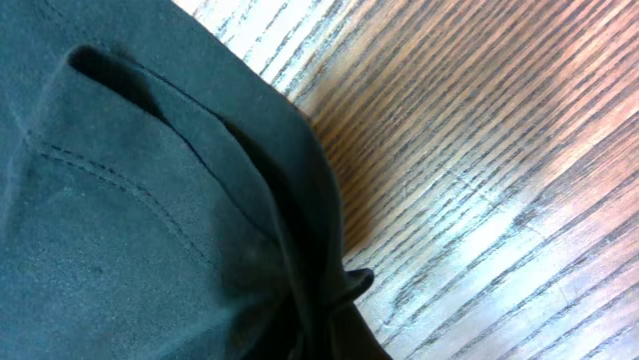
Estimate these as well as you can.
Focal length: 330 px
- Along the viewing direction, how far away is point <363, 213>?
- 0.100 m
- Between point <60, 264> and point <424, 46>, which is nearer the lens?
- point <424, 46>
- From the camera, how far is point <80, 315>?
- 0.118 m
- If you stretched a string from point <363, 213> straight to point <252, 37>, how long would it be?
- 0.060 m
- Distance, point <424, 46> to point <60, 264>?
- 0.138 m
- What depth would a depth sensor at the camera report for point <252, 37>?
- 0.088 m
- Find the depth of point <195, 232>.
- 0.103 m
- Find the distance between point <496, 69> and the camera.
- 0.086 m
